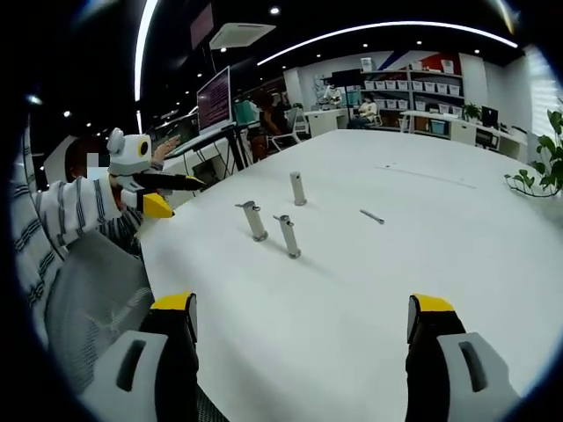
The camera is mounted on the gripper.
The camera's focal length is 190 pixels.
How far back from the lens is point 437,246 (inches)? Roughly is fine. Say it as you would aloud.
Eight inches
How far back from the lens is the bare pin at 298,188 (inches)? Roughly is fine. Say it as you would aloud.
Fourteen inches
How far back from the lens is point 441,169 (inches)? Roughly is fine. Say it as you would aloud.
Sixteen inches
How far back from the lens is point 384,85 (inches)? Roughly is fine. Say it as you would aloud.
One hundred forty-five inches
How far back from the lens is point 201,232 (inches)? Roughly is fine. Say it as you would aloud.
Fourteen inches
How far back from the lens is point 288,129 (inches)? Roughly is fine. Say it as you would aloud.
Ninety-one inches
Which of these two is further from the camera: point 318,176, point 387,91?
Point 387,91
